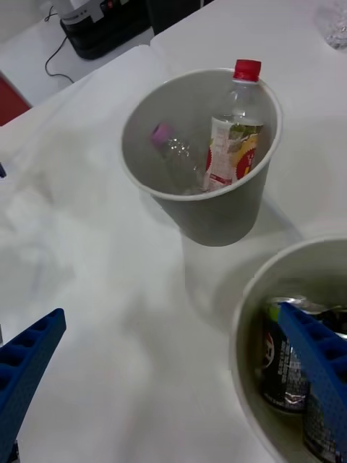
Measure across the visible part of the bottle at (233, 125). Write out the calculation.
Real size: about 6.2 cm
Endpoints: (212, 123), (260, 129)
Size in the image = sqrt((260 - 212)^2 + (129 - 123)^2) = 48 px
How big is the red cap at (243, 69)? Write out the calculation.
Real size: about 2.9 cm
Endpoints: (235, 68), (259, 72)
Size in the image = sqrt((259 - 235)^2 + (72 - 68)^2) = 24 px
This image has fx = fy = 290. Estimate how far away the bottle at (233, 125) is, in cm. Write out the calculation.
Distance from the camera = focal length * real size / size in the image = 290 * 6.2 / 48 = 37.5 cm
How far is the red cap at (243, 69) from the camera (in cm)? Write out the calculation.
Distance from the camera = focal length * real size / size in the image = 290 * 2.9 / 24 = 35.0 cm
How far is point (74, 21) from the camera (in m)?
1.963
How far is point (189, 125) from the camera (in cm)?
44.2
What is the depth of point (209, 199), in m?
0.318
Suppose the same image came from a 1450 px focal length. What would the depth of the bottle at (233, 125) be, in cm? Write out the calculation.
Distance from the camera = focal length * real size / size in the image = 1450 * 6.2 / 48 = 187.3 cm
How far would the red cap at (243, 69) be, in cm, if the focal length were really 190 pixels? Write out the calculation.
Distance from the camera = focal length * real size / size in the image = 190 * 2.9 / 24 = 23.0 cm
